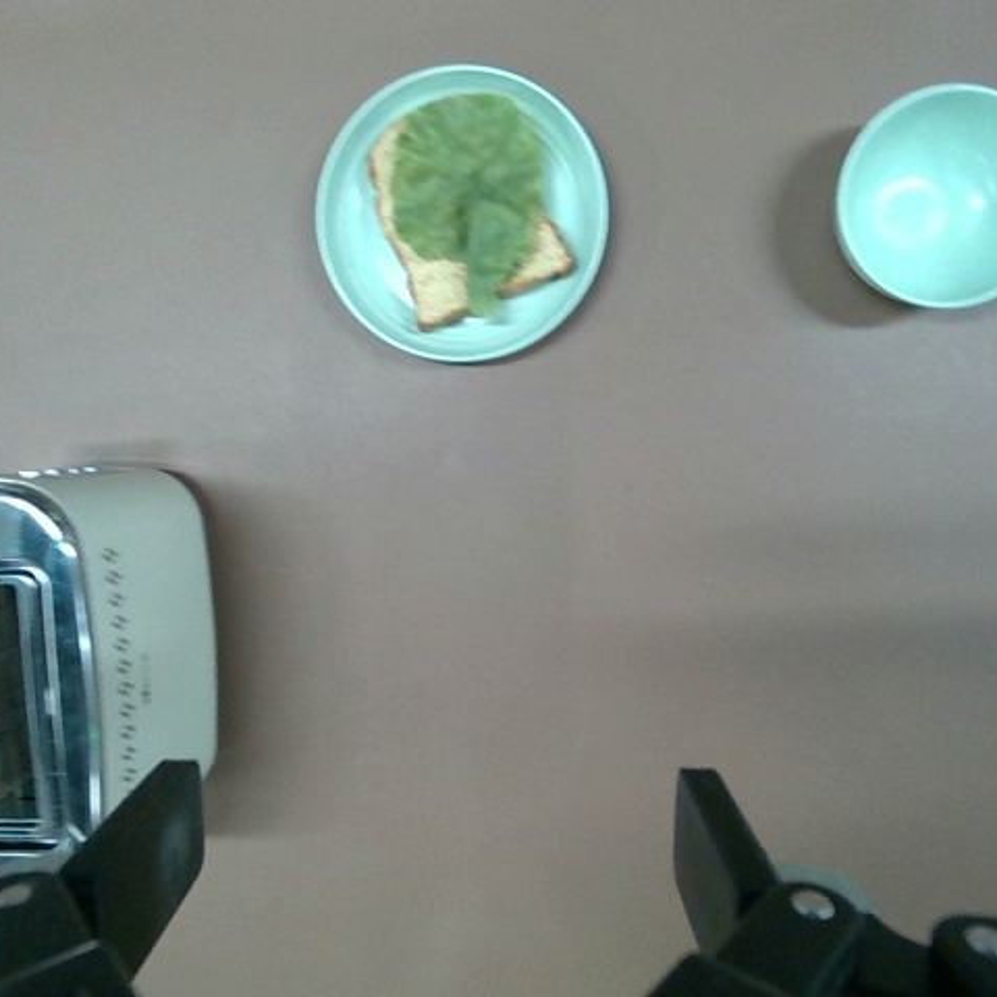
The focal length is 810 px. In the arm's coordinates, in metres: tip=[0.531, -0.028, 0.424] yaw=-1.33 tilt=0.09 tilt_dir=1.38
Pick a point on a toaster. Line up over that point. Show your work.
Toaster: at (61, 580)
Spot straight below the gripper: (524, 561)
Offset right in the picture ≈ -0.244 m
Offset up in the picture ≈ 0.013 m, after correcting for the viewing angle (in raw pixels, the point is below the landing spot)
Picture right, in the arm's axes = (cos(yaw), sin(yaw)) = (cos(-1.33), sin(-1.33)) = (0.238, -0.971)
Picture up, in the arm's axes = (-sin(yaw), cos(yaw)) = (0.971, 0.238)
Move = offset right × picture right + offset up × picture up = -0.244 × (0.238, -0.971) + 0.013 × (0.971, 0.238) = (-0.045, 0.240) m
Goal = tip + move = (0.531, -0.028) + (-0.045, 0.240) = (0.486, 0.212) m
Length of the move = √((-0.045)² + 0.240²) = 0.244 m
Lined up before moving (within 0.02 m)? 0.244 ≥ 0.02, so no
